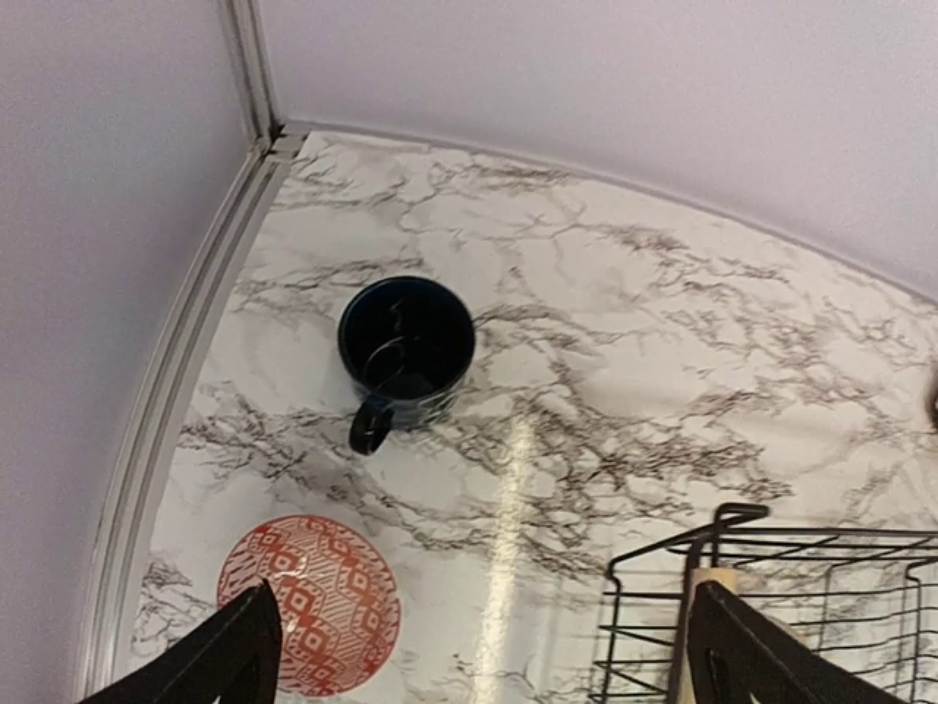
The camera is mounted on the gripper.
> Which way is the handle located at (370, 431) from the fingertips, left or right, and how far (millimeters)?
Left 69 mm.
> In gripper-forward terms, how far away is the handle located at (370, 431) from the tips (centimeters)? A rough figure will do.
~19 cm.
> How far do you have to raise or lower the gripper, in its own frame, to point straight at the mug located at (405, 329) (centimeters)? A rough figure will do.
Down 4 cm.
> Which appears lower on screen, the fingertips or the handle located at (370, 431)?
The fingertips.
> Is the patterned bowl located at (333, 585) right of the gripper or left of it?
Left.
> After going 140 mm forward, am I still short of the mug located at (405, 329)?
Yes.
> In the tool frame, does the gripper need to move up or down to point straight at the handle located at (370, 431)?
Down.
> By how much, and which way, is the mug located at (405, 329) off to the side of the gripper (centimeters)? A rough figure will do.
Left 6 cm.
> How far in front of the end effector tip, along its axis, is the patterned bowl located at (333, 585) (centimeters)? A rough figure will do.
~14 cm.
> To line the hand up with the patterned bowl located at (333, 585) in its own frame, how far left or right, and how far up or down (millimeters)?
Left 94 mm, then down 162 mm.
